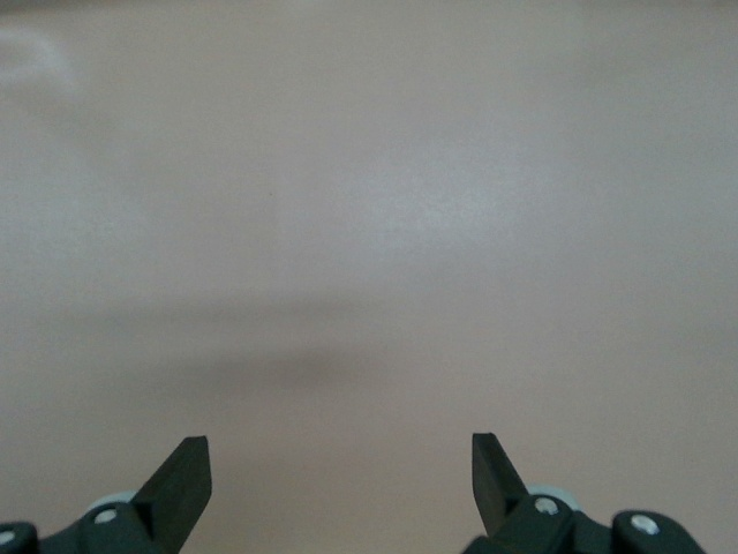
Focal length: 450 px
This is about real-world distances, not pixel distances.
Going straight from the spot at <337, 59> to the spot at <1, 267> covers five hundred fifty-nine millimetres.
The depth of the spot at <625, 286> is six hundred thirty millimetres.
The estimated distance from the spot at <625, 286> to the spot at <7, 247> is eight hundred eighty-one millimetres.
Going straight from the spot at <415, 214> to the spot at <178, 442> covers four hundred seventy-six millimetres.
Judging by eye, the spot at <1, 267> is six hundred thirty-one millimetres from the camera.
